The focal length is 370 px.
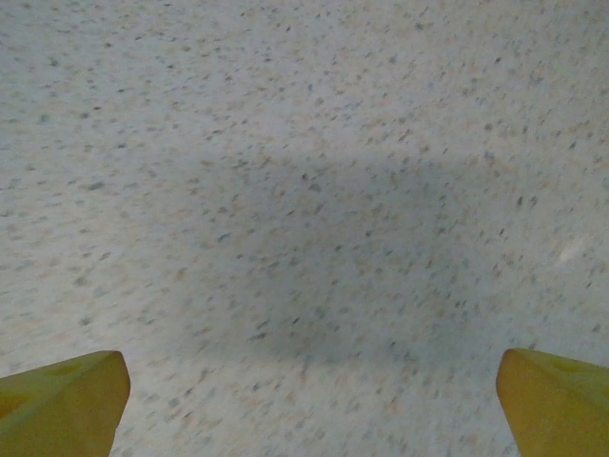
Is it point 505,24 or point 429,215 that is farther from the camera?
point 505,24

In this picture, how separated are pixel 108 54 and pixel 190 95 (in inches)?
2.00

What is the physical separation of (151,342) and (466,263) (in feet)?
0.45

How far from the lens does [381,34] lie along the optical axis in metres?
0.19

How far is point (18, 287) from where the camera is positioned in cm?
15.8

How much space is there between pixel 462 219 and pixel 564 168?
0.06 m

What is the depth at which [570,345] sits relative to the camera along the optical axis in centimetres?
15.3

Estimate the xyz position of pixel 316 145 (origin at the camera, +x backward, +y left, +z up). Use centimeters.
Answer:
(-17.7, -0.5, 4.1)

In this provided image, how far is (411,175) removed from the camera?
6.80 inches

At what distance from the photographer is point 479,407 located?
5.78 inches

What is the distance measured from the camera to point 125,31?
0.19m

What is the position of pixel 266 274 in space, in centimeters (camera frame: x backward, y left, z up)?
(-16.0, 1.7, -1.8)

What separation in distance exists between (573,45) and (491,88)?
0.05 meters

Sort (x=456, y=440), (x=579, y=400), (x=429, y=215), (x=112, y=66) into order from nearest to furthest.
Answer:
(x=579, y=400) → (x=456, y=440) → (x=429, y=215) → (x=112, y=66)

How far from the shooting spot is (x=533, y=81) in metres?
0.19

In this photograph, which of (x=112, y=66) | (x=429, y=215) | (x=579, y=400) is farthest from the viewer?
(x=112, y=66)

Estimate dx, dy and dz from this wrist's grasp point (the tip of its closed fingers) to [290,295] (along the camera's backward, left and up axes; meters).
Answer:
(-0.065, 0.008, 0.008)

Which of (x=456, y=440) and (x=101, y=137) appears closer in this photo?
(x=456, y=440)

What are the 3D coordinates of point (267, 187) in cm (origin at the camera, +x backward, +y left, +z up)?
(-17.1, 1.7, 2.1)

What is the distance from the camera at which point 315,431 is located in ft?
0.47

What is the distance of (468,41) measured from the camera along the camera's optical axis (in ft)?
0.63

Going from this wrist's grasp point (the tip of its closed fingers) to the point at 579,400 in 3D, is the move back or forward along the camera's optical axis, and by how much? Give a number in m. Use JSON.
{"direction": "back", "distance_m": 0.025}

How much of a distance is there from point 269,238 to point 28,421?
0.11 metres

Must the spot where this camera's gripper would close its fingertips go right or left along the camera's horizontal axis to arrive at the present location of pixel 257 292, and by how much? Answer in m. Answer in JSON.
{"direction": "left", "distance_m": 0.022}

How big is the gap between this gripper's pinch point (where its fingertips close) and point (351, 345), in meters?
0.06

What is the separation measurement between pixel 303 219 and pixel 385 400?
82 millimetres

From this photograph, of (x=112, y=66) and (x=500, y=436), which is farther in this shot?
(x=112, y=66)
